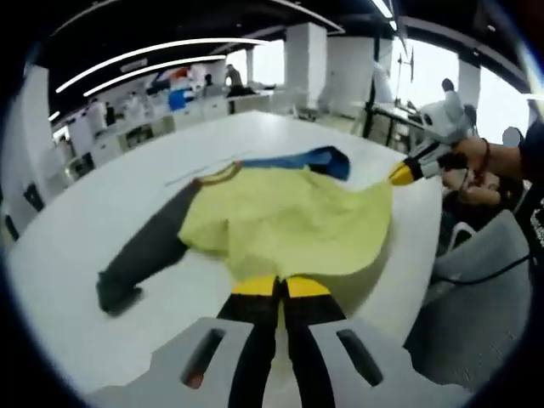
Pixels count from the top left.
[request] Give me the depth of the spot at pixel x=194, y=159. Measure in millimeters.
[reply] 525 mm
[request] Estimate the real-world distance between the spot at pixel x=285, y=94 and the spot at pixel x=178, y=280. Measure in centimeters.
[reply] 260.4 cm
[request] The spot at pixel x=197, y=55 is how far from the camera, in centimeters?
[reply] 409.4 cm
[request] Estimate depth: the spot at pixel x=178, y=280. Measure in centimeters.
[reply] 21.0 cm
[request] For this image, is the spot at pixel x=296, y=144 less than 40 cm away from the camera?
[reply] no
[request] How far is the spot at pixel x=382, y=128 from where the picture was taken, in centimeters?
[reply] 168.5 cm
